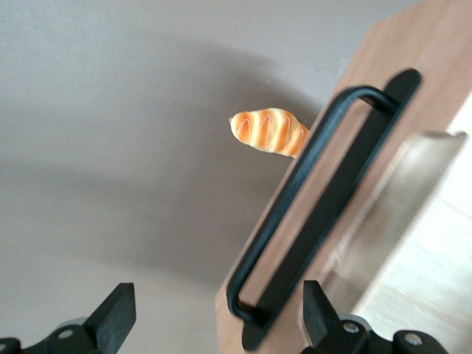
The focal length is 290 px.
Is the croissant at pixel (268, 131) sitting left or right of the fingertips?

right

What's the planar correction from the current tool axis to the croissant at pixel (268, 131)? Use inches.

2.1 inches right / 3.2 inches up

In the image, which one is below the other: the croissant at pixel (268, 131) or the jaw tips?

the jaw tips

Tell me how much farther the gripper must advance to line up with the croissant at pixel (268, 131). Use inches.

about 9.2 inches

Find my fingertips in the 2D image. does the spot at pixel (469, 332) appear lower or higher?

lower

